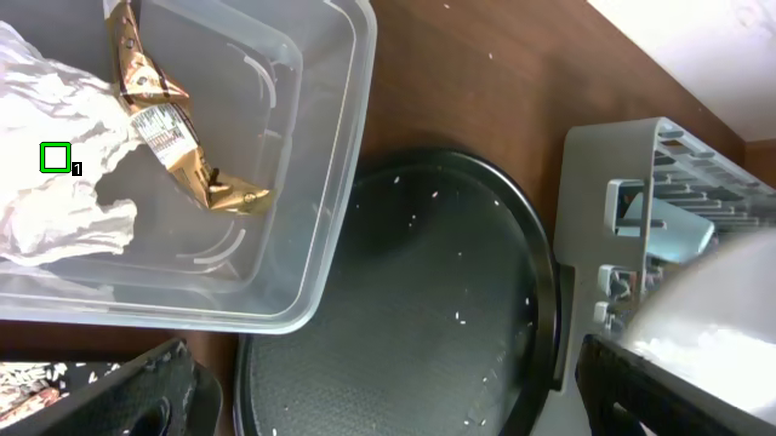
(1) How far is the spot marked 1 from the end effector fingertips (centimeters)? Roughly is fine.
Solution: ~21 centimeters
